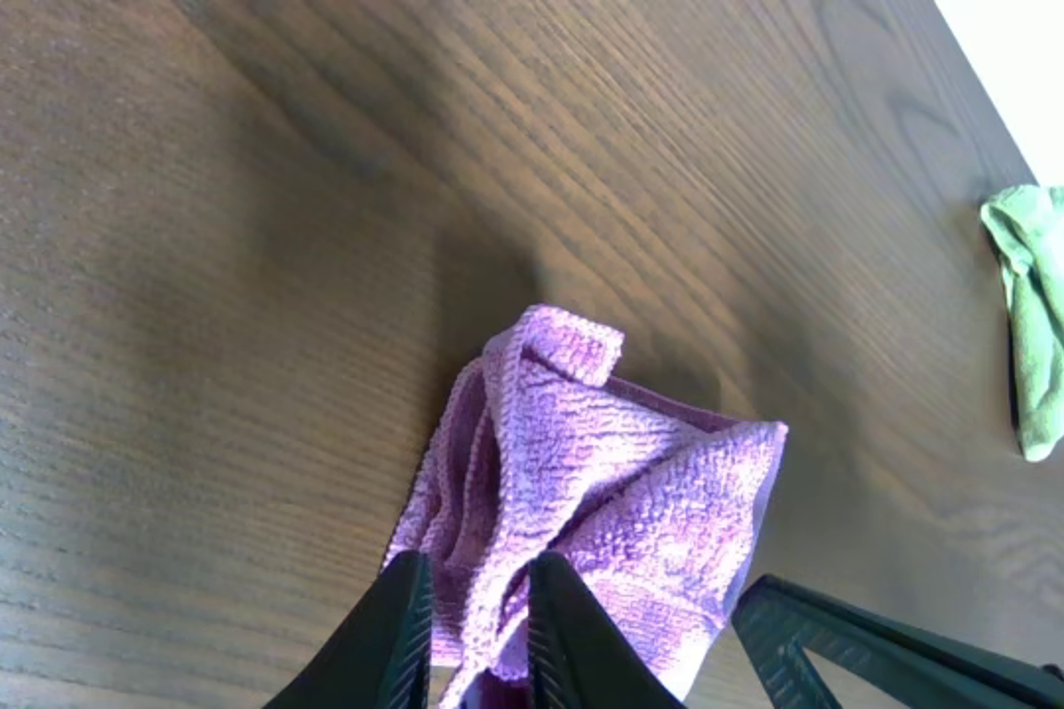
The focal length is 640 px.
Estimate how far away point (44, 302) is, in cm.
15.6
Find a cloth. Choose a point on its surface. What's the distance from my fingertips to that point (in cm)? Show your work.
Where the fingertips would meet: at (467, 582), depth ≈ 9.5 cm
Cloth: at (576, 465), depth ≈ 17.3 cm
Forward = object depth − fingertip depth = 17.3 − 9.5 = 7.8 cm
Right of the fingertips ≈ 2.9 cm
Down from the fingertips ≈ -0.4 cm
Total distance = √(forward² + right² + down²) = √(7.8² + 2.9² + (-0.4)²) = 8.3 cm
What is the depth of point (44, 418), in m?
0.16
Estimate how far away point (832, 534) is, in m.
0.37
